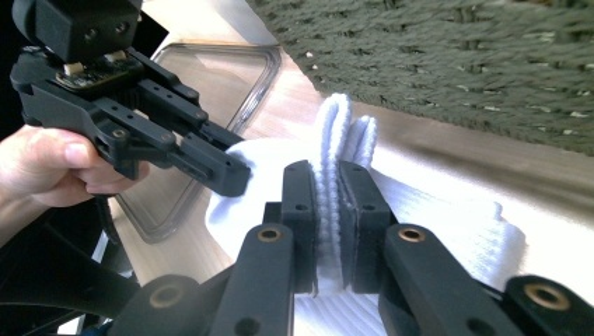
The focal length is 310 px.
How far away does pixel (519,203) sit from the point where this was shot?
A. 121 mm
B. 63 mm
A.
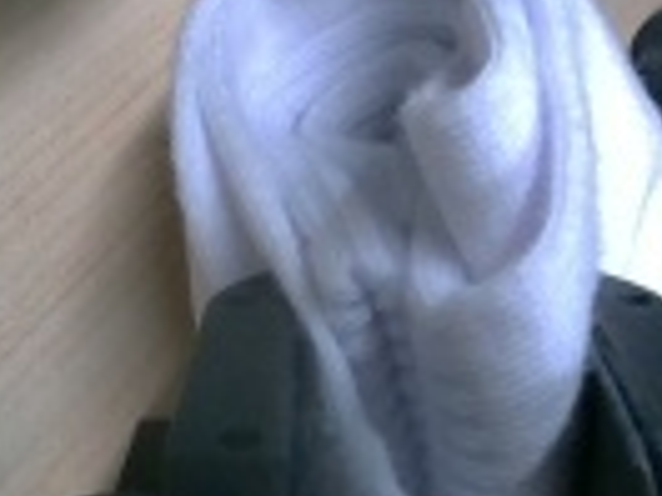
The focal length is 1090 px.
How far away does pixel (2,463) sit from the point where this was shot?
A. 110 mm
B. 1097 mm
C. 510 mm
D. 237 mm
A.
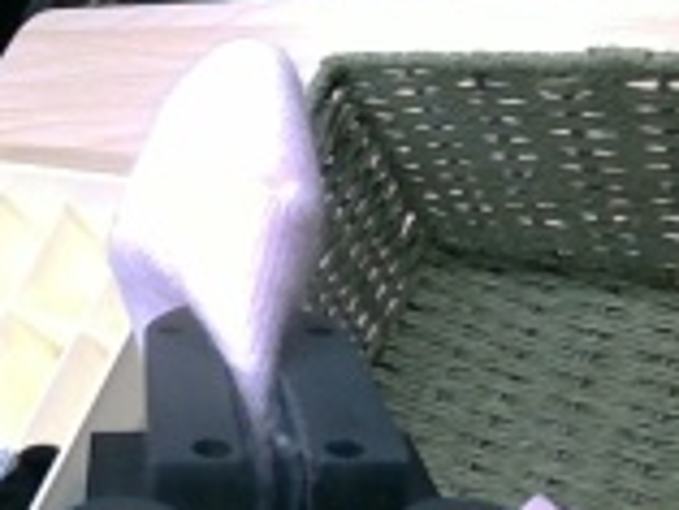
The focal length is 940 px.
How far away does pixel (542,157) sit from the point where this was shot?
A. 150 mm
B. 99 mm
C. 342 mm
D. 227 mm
C.
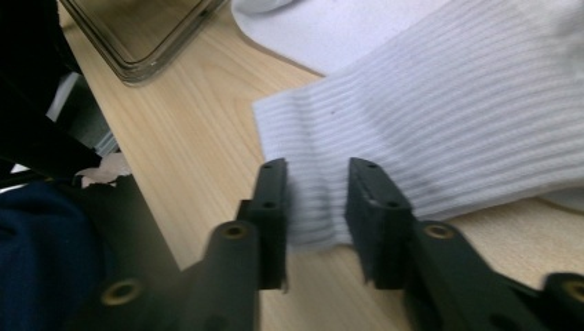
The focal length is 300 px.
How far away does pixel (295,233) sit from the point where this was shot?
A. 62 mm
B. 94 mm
B.
